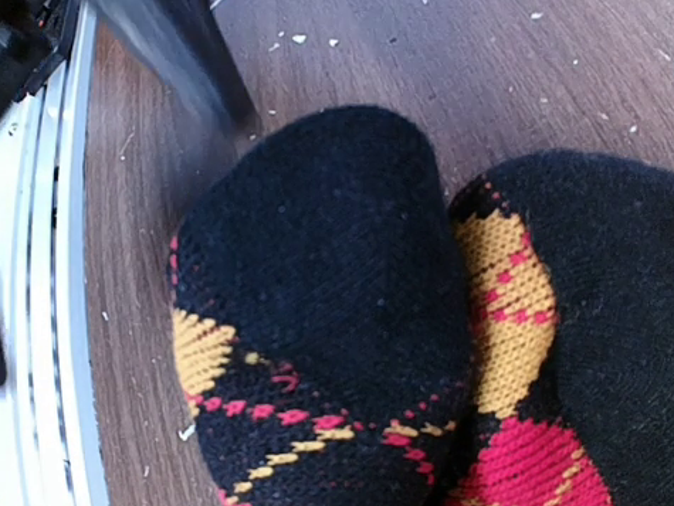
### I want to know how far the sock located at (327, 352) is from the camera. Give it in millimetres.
About 66 millimetres.

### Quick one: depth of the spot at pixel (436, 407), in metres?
Around 0.067 metres.

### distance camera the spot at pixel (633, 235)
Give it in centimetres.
It's roughly 7.0 centimetres from the lens.

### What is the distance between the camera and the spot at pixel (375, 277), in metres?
Its depth is about 0.066 metres.

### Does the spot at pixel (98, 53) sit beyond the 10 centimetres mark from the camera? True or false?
True

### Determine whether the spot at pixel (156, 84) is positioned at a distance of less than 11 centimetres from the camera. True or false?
False

